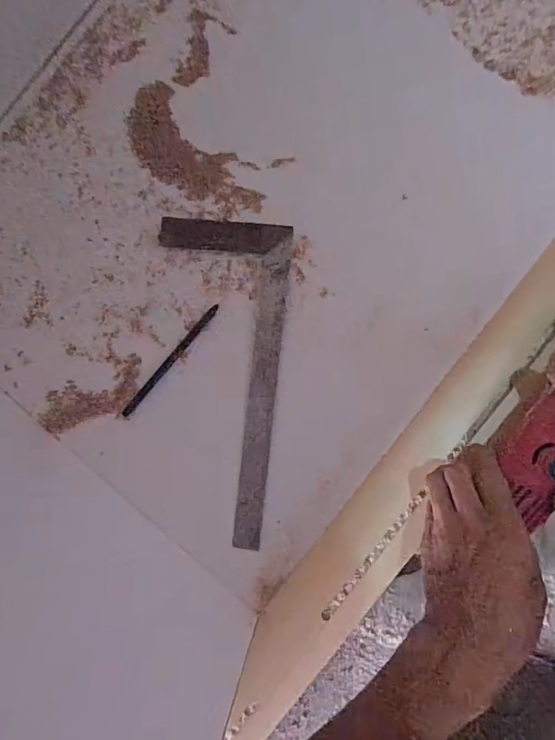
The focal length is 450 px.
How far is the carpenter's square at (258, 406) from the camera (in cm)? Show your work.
Edges: (258, 223), (235, 547)
True size ~ 31.0 cm
Size in pixels = sqrt((258 - 235)**2 + (547 - 223)**2) = 325 px
Depth = focal length * true size / size in pixels = 450 * 31.0 / 325 = 42.9 cm
